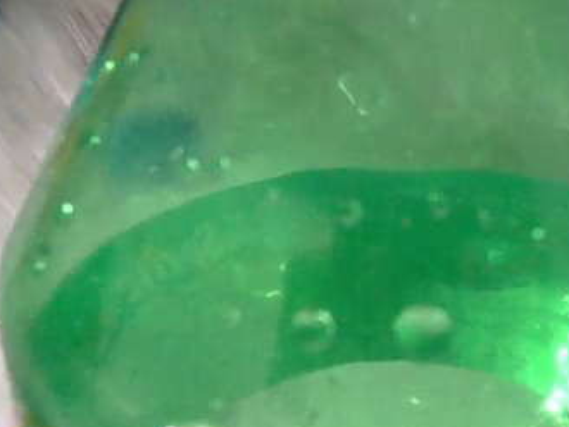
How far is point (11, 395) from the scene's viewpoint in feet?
0.888

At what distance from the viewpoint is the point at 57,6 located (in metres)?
0.263

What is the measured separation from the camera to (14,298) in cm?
25.9

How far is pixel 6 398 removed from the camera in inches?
10.70

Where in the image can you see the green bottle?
(409, 267)
